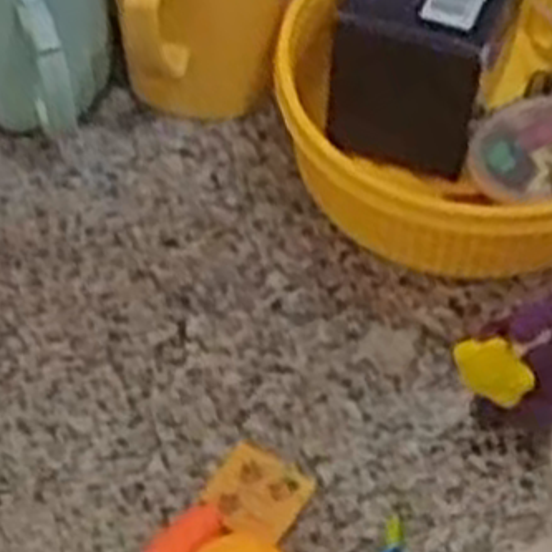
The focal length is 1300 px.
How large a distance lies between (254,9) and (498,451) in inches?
8.19

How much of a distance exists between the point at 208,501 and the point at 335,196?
0.136 meters

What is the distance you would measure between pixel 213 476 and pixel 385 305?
10.7cm

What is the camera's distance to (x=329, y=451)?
0.505 meters

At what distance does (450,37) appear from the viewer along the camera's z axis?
0.524m

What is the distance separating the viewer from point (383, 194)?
0.516 meters

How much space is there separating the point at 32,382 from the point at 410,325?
0.156 meters

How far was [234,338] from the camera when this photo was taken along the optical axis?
0.532 m

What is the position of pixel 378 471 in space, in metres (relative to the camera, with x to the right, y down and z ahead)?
(0.039, 0.075, 0.501)

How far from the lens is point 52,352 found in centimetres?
52.7

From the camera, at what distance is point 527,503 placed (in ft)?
1.629

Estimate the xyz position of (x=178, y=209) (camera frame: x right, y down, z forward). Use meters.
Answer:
(-0.043, -0.029, 0.568)

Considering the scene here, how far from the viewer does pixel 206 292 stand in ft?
1.786

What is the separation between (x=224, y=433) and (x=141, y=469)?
0.036 m

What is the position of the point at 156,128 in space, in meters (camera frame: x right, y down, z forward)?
(-0.054, -0.067, 0.596)

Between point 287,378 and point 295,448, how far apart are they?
31 mm

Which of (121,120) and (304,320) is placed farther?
(121,120)

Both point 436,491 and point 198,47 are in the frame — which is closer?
point 436,491

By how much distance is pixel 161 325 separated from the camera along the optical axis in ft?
1.765

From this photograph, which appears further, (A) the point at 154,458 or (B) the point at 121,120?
(B) the point at 121,120

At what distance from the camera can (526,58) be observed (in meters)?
0.641
